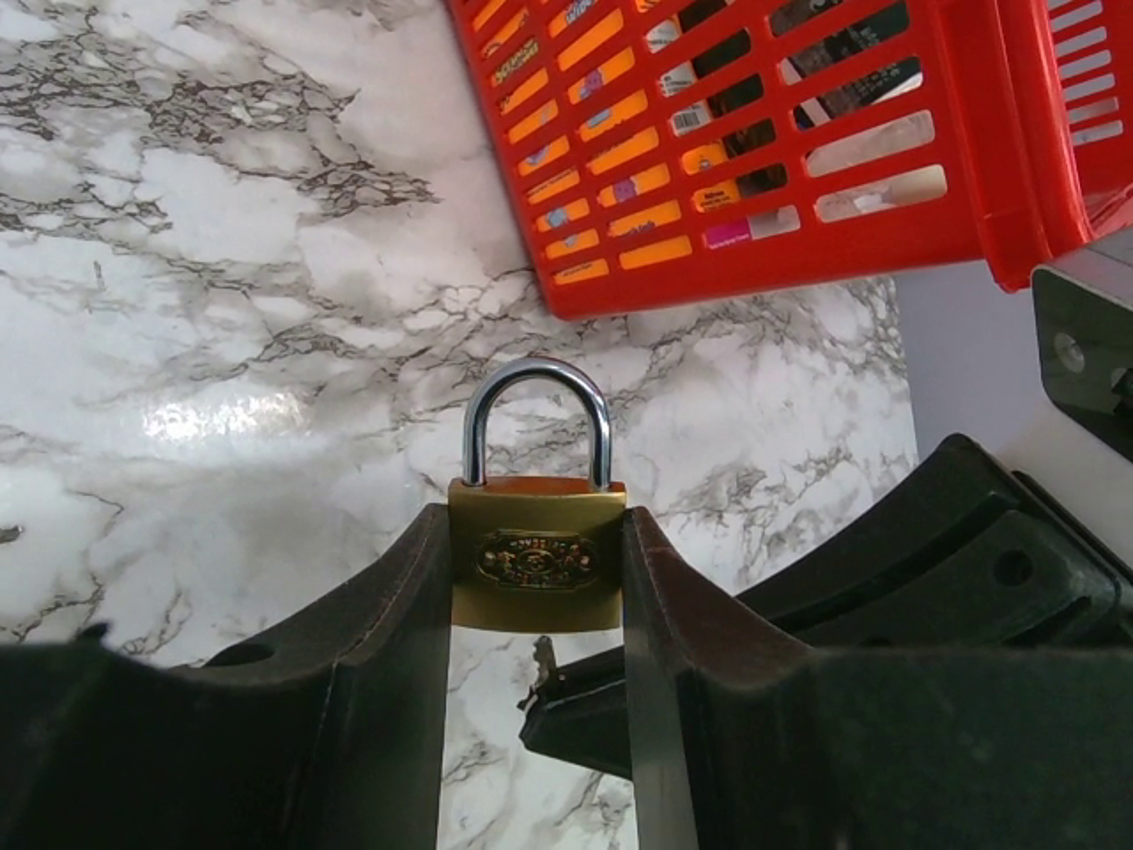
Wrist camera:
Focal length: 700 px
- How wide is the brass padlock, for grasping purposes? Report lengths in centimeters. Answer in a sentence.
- The physical width of the brass padlock comes out to 3.6 cm.
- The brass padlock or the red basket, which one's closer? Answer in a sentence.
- Of the red basket and the brass padlock, the camera is closer to the brass padlock.
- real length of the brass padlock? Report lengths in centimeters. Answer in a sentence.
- Taking its longest dimension, the brass padlock measures about 5.8 cm.
